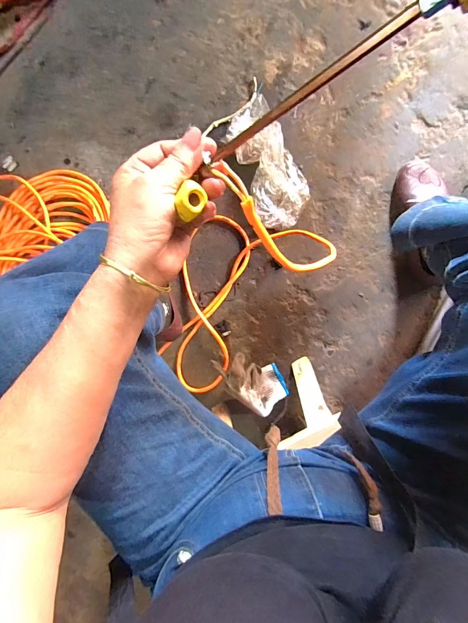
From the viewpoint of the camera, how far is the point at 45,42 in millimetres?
660

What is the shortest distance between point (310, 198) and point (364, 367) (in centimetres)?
37.5

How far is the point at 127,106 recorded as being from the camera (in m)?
0.659

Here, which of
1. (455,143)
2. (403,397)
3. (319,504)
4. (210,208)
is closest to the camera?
(210,208)

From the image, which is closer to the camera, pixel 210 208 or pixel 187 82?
pixel 210 208

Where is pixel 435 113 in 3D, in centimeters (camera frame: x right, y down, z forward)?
(38.6, -37.9, 60.3)

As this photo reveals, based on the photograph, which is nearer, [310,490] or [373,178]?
[310,490]

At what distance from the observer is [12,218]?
0.707m

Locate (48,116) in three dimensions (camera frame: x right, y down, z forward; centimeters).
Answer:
(-39.3, -41.4, 66.9)

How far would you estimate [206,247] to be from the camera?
0.692m

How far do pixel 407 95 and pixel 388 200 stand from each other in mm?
195

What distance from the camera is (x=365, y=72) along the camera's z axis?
601 millimetres

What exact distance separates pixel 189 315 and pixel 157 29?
0.586 metres

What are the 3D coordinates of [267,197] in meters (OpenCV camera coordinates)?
(0.068, -0.229, 0.634)

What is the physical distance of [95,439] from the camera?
0.254 m

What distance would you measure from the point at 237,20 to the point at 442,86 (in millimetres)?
411

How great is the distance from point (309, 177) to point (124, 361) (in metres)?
0.564

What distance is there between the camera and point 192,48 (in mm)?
637

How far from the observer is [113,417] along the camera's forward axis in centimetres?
28.6

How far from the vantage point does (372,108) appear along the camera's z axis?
2.017ft

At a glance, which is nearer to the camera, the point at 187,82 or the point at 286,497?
the point at 286,497

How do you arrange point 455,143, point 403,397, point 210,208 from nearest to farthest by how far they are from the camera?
point 210,208
point 403,397
point 455,143
